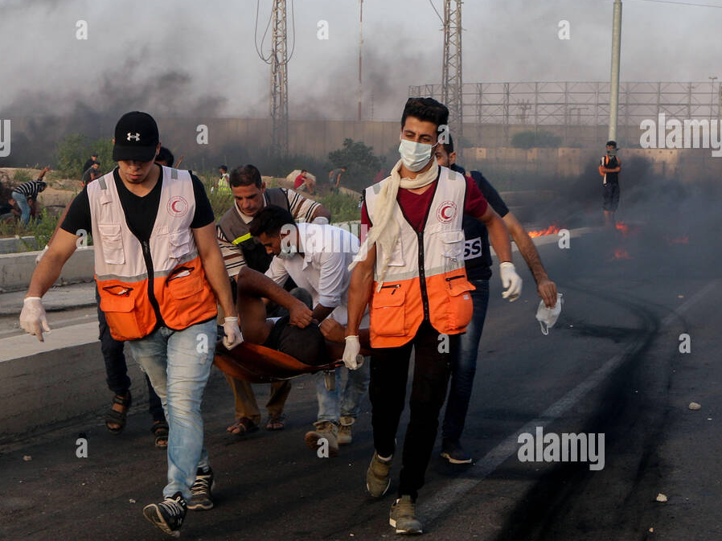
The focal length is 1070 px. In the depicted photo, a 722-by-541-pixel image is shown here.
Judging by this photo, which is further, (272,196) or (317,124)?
(317,124)

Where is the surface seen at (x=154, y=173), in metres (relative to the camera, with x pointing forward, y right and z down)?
(5.01, -0.97, -0.46)

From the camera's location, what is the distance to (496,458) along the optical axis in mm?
6387

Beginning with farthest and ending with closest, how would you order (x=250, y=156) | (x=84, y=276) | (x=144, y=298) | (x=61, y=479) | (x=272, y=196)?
(x=250, y=156) → (x=84, y=276) → (x=272, y=196) → (x=61, y=479) → (x=144, y=298)

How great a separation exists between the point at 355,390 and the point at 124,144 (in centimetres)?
271

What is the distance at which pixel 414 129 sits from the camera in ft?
16.4

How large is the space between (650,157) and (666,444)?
172 ft

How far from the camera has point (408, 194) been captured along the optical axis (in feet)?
16.6

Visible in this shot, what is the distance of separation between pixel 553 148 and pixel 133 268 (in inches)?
2332

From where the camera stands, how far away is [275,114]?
50660 millimetres

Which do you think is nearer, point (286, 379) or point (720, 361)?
point (286, 379)

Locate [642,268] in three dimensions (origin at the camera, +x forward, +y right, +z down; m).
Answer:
(18.28, 4.74, -0.03)

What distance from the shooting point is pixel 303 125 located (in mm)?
68353

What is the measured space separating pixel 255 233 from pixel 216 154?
5420cm

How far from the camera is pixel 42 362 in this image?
6932mm

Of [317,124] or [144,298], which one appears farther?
[317,124]

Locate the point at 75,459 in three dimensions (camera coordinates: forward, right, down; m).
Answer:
(6.30, -1.70, 1.12)

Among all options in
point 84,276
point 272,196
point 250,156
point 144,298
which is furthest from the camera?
point 250,156

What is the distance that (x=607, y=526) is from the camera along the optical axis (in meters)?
5.10

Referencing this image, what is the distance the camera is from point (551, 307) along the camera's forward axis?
17.5 feet

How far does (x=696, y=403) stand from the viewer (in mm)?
7891

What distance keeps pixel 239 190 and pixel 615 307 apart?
8.11 m

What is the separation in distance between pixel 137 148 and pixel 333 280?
1.82 meters
